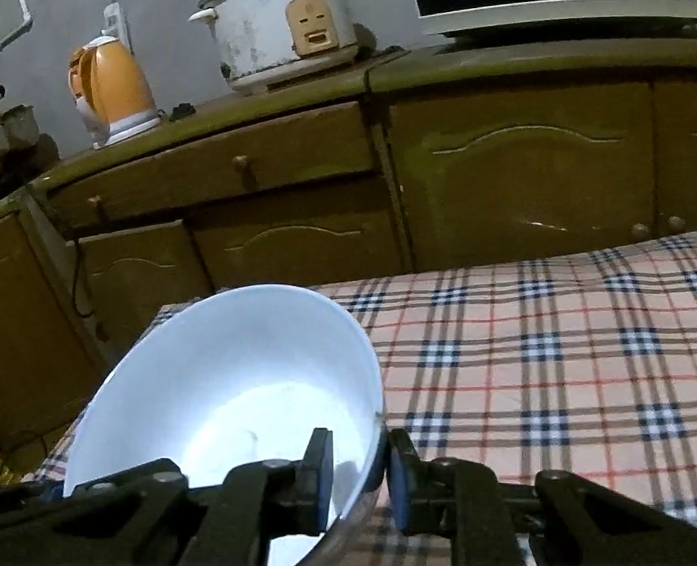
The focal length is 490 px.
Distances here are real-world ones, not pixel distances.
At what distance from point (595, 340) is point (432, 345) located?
16.2 cm

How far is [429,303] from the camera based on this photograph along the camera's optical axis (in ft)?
1.823

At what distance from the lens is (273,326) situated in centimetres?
18.7

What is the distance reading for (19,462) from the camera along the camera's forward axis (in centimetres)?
105.2

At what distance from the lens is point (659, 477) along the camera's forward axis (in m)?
0.290

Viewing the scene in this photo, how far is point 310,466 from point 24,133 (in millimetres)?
1551

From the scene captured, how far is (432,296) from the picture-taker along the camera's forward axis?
56.5 cm

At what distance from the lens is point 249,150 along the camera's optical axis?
2.368 feet

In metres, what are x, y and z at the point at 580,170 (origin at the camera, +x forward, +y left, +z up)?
(0.611, -0.311, 0.157)

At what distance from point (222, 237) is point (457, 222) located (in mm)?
402

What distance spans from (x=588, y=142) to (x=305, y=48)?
491 mm

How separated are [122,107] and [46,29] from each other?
0.754m

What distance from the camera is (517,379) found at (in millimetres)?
420

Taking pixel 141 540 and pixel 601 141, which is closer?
pixel 141 540

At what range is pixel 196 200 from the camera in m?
0.799

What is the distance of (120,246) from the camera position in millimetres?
919

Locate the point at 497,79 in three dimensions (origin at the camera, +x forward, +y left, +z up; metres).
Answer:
(0.588, -0.190, 0.266)

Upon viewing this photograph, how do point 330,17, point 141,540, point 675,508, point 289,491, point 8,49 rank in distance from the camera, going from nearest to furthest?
point 141,540, point 289,491, point 675,508, point 330,17, point 8,49

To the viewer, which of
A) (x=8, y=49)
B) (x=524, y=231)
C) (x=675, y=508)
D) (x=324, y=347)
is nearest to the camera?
(x=324, y=347)

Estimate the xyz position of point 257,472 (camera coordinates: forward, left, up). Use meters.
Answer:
(0.088, 0.017, -0.035)

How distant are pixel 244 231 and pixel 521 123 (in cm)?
47.5

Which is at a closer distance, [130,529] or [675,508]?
[130,529]

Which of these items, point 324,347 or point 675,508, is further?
point 675,508
